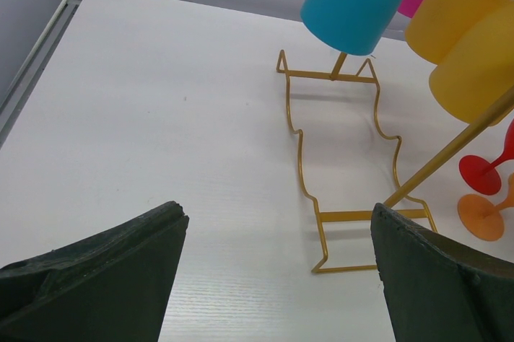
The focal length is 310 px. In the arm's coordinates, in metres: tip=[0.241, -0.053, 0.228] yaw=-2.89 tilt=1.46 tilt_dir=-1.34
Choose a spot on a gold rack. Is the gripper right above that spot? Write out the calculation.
Gold rack: pixel (332, 216)
Where the gripper would land: (239, 297)
Offset right in the image: about 0.093 m
Offset up in the image: about 0.084 m
Image right, in the arm's axes = (cos(yaw), sin(yaw)) = (cos(-2.89), sin(-2.89)) = (-0.969, -0.249)
Image up, in the arm's axes = (-sin(yaw), cos(yaw)) = (0.249, -0.969)
Move = offset right * image right + offset up * image up = 0.093 * (-0.969, -0.249) + 0.084 * (0.249, -0.969) = (-0.069, -0.105) m
Target = tip + move = (0.241, -0.053) + (-0.069, -0.105) = (0.172, -0.158) m
Length of the move = sqrt((-0.069)^2 + (-0.105)^2) = 0.126 m
Lined up (within 0.02 m)? 0.126 >= 0.02, so no
